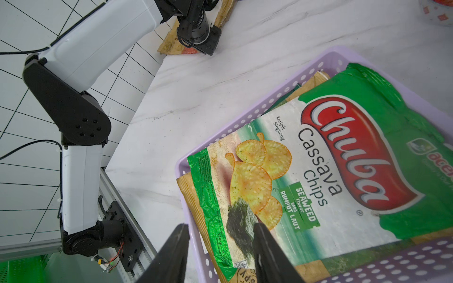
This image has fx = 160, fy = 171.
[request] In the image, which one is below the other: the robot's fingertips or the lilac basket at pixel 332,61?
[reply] the robot's fingertips
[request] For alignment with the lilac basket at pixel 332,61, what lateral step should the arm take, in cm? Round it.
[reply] 17 to the right
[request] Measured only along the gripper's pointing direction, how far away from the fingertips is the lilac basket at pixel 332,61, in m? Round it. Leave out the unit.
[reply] 0.21
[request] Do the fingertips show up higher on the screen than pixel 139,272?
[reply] yes
